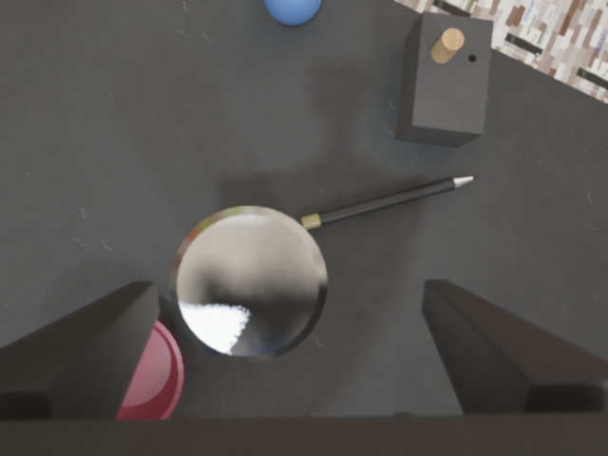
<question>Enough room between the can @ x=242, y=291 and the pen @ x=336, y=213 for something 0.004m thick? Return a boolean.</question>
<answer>True</answer>
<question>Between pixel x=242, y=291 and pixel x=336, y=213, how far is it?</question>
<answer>0.132m.</answer>
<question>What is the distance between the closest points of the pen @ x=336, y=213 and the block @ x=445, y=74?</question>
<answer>0.021m.</answer>
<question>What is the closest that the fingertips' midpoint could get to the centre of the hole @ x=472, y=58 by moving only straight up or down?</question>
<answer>0.176m.</answer>
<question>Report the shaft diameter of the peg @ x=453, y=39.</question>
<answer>0.013m.</answer>
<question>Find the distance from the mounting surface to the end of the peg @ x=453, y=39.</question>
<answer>0.019m.</answer>
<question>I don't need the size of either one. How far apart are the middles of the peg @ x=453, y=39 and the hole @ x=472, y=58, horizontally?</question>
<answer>0.020m.</answer>
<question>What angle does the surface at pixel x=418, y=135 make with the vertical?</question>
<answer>0 deg.</answer>
